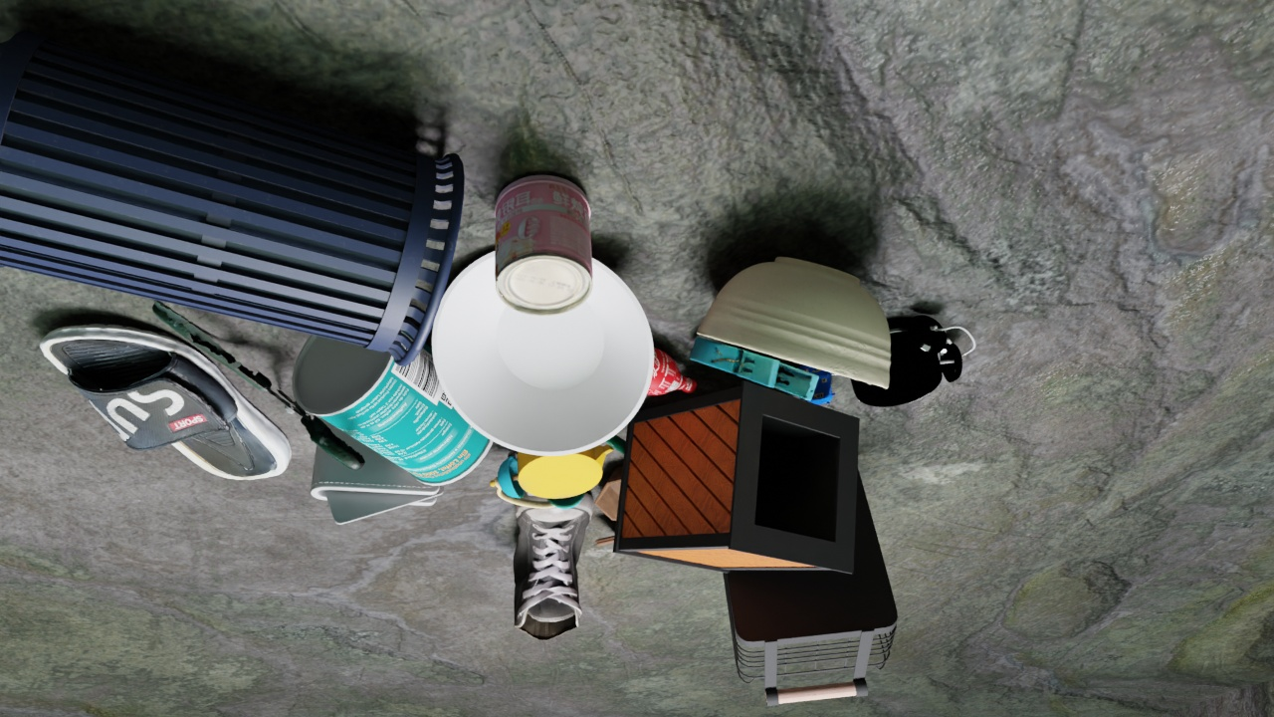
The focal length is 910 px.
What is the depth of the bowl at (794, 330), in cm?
70.2
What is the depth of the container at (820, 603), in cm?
100.4
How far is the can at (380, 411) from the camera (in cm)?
75.9
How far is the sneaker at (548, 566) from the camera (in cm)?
106.5
